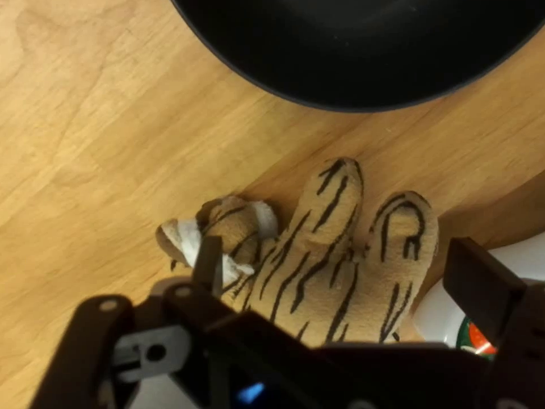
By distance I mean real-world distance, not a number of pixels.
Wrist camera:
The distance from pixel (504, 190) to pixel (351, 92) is 0.13 m.
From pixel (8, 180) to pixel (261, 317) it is 0.21 m.
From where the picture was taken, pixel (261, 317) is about 0.10 m away.
